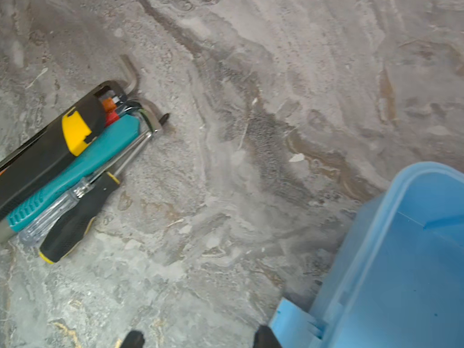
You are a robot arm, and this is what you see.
Prompt: To line up the gripper with the blue handle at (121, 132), which way, right or left, should the gripper be moved in the camera's view?
Response: Left.

Prompt: Which direction, right or left, would you tug the blue handle to get it nearer the middle of the image?
Response: Right.

